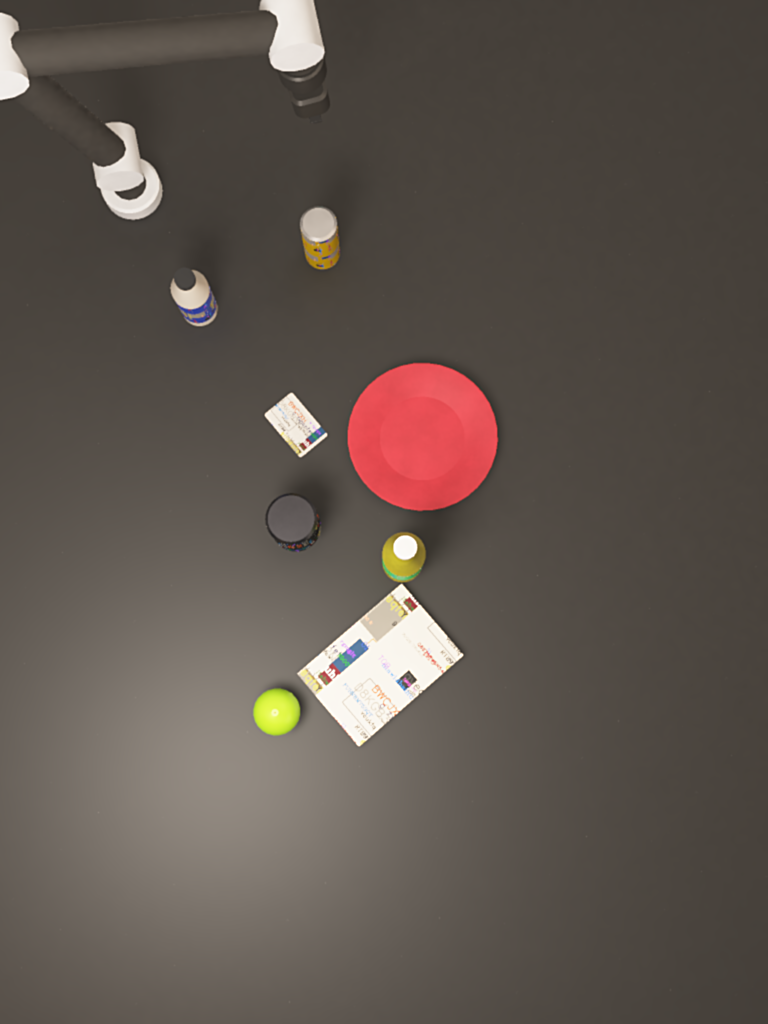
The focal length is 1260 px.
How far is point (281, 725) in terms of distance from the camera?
1792 millimetres

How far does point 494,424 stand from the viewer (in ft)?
6.181

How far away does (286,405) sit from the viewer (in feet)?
6.256

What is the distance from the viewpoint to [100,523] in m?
1.885

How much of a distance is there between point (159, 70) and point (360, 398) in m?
0.618

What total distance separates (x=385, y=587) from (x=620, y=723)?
0.400 metres

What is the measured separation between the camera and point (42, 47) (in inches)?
58.00

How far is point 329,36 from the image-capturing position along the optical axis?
1982 millimetres

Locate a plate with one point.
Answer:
(422, 436)

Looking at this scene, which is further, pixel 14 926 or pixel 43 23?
pixel 43 23

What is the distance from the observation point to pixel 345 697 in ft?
6.037

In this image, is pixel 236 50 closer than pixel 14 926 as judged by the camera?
Yes

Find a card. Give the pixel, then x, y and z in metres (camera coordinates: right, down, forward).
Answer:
(295,425), at (-0.134, -0.131, 1.903)

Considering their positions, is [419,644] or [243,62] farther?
[243,62]

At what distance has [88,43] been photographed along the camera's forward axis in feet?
4.874

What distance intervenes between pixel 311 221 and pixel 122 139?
29.2 cm

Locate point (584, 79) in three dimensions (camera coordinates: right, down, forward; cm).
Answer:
(31.5, -68.0, 197.4)

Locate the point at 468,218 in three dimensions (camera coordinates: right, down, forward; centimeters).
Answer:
(13.1, -45.5, 194.5)

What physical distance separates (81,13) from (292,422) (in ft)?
2.429
